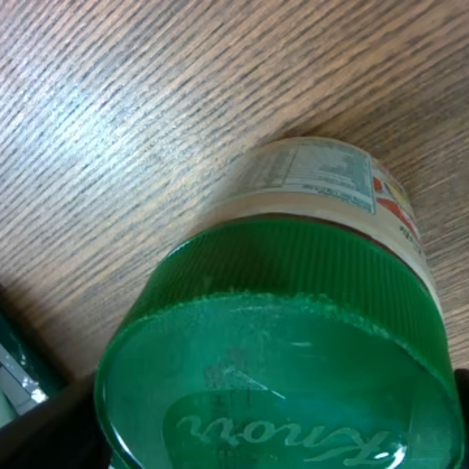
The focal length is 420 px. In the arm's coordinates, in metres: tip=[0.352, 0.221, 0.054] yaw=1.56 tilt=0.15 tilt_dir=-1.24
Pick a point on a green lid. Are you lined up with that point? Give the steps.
Green lid: at (275, 365)
Where the gripper would land: (310, 247)
Error right in the image ≈ 0.002 m
Error up in the image ≈ 0.027 m, after correcting for the viewing angle (in raw pixels, the point is below the landing spot)
Image right, in the arm's axes = (cos(yaw), sin(yaw)) = (cos(1.56), sin(1.56)) = (0.011, 1.000)
Image up, in the arm's axes = (-sin(yaw), cos(yaw)) = (-1.000, 0.011)
Move = error right × image right + error up × image up = 0.002 × (0.011, 1.000) + 0.027 × (-1.000, 0.011) = (-0.027, 0.002) m
Goal = tip + move = (0.352, 0.221) + (-0.027, 0.002) = (0.325, 0.223) m
Distance to move = √((-0.027)² + 0.002²) = 0.027 m
Lined up (within 0.02 m)? 0.027 ≥ 0.02, so no
